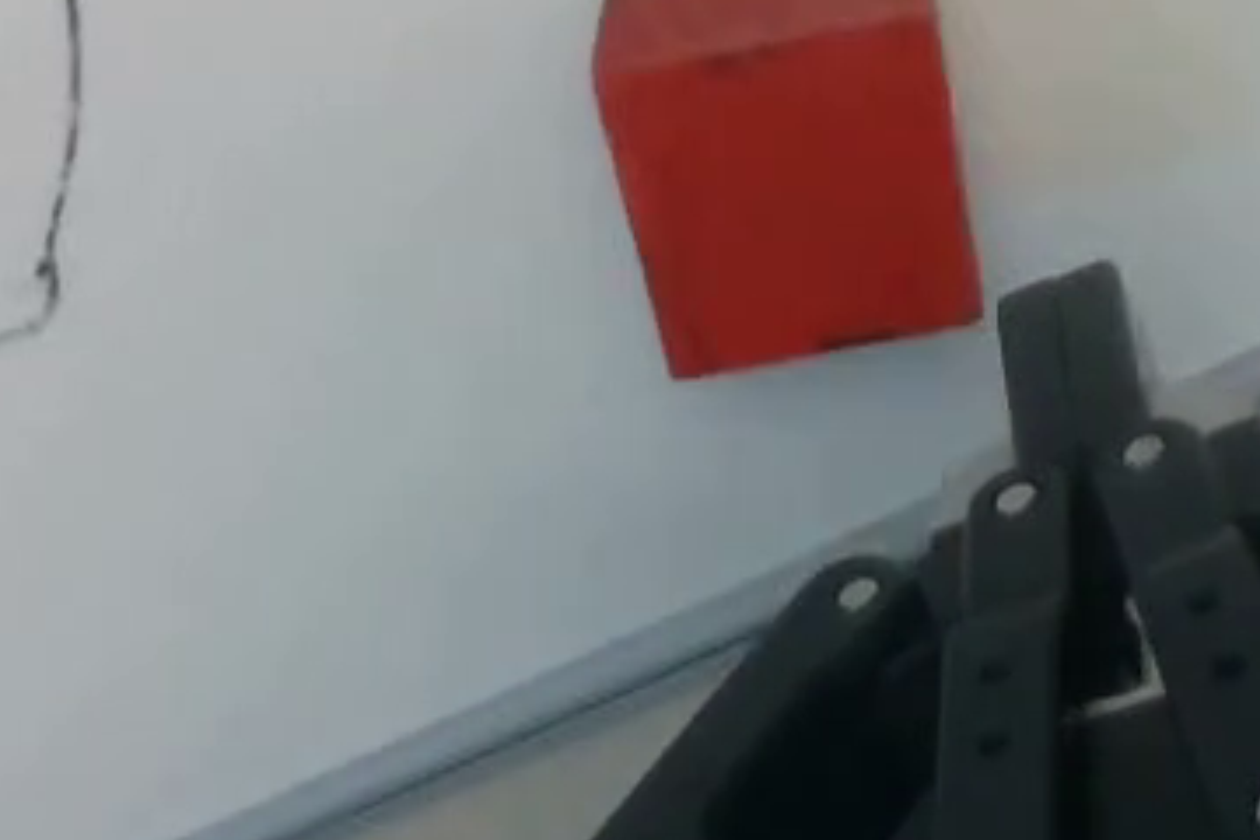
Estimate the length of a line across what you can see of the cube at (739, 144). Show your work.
Physical size ≈ 4.9 cm
Opposite edges: (613, 168), (953, 104)
Apparent size = √((953 - 613)² + (168 - 104)²) = 346 px
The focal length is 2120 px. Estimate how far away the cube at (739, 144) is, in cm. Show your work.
Distance from the camera = focal length × physical size / apparent size = 2120 × 4.9 / 346 = 30.0 cm
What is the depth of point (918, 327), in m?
0.321
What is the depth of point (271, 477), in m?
0.391
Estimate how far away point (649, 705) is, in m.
0.429
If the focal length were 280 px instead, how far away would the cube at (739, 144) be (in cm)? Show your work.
Distance from the camera = focal length × physical size / apparent size = 280 × 4.9 / 346 = 4.0 cm
